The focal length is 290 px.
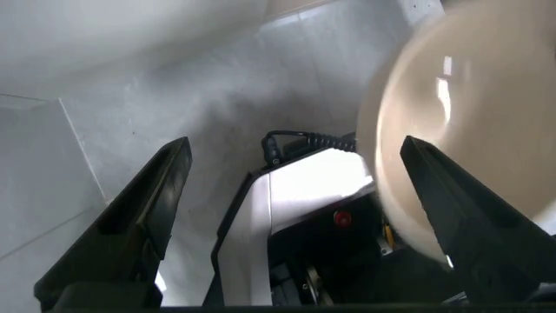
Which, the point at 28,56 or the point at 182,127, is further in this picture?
the point at 182,127

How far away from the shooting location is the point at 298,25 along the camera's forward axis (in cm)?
63.9

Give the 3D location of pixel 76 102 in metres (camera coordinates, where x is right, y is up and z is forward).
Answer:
(-0.419, 0.119, 0.579)

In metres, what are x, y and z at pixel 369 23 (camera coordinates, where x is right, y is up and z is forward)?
(0.214, 0.322, 0.665)

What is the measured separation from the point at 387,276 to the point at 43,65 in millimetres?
583

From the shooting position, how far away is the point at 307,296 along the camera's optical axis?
481mm

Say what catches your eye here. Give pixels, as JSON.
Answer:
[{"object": "bowl", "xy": [473, 117]}]

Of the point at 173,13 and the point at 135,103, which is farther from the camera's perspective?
the point at 135,103

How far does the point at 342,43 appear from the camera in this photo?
2.174ft

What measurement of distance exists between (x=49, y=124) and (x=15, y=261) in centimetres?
26.5

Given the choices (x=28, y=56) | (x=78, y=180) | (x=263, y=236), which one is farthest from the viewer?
(x=78, y=180)

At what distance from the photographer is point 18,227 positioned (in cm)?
39.3

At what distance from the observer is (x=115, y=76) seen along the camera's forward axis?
1.540 ft

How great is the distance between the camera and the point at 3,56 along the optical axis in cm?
28.2

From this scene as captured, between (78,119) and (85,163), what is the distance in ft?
0.301

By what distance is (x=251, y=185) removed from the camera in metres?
0.445

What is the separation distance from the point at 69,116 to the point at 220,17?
41.6 cm

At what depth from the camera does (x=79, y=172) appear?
0.568m
